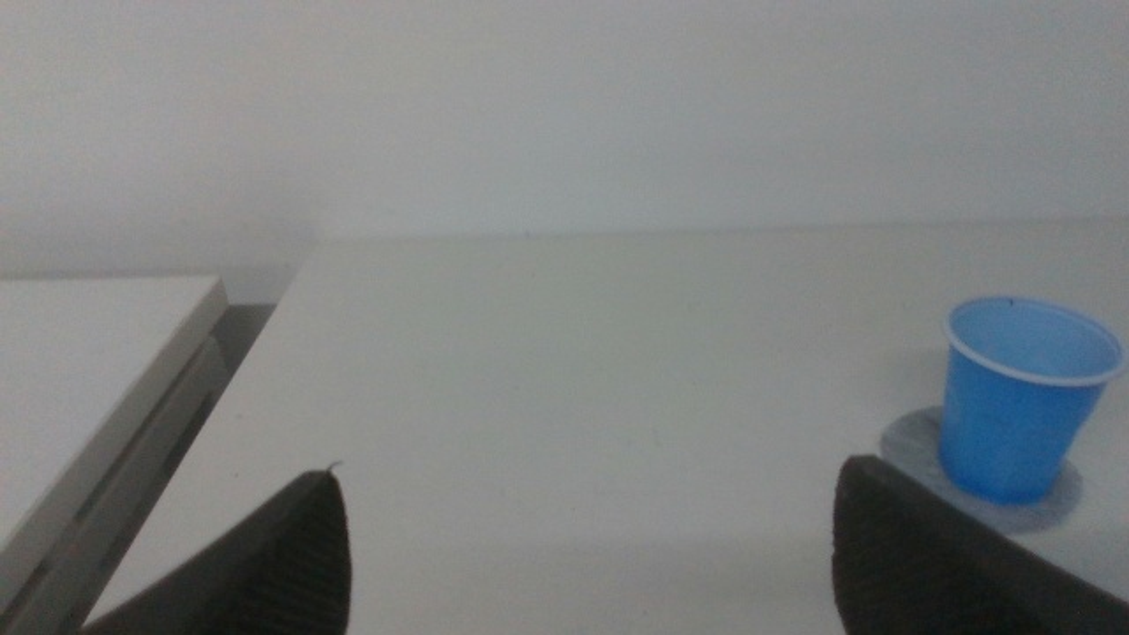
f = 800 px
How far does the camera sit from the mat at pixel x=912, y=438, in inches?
Its depth is about 16.0 in.
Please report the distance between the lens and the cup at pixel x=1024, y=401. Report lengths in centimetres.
Its depth is about 32.2 cm.
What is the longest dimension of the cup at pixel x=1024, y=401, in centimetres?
It measures roughly 9.2 cm.
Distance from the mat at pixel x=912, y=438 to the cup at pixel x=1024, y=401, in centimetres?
Roughly 8.9 cm in a straight line.
